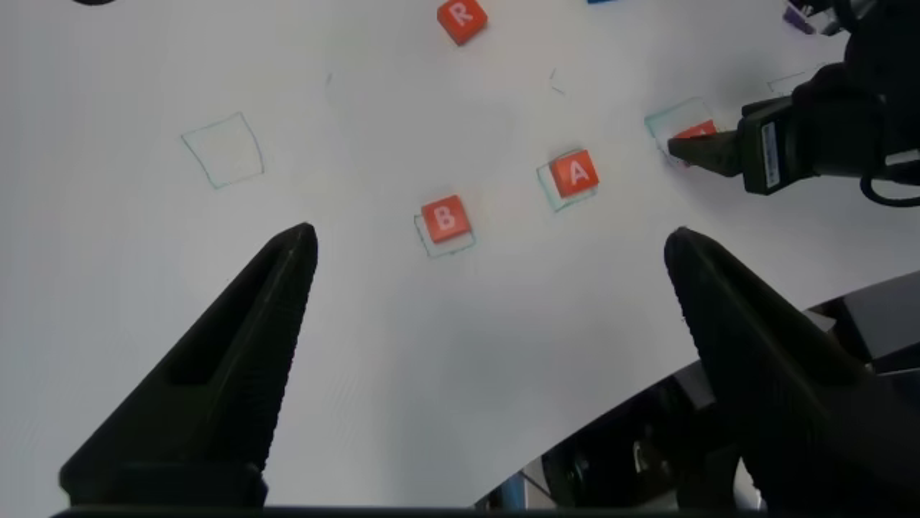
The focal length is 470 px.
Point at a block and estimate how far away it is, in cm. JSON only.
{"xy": [442, 213], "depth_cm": 36.1}
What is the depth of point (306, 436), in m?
0.359
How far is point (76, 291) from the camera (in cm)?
34.6
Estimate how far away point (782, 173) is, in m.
0.297
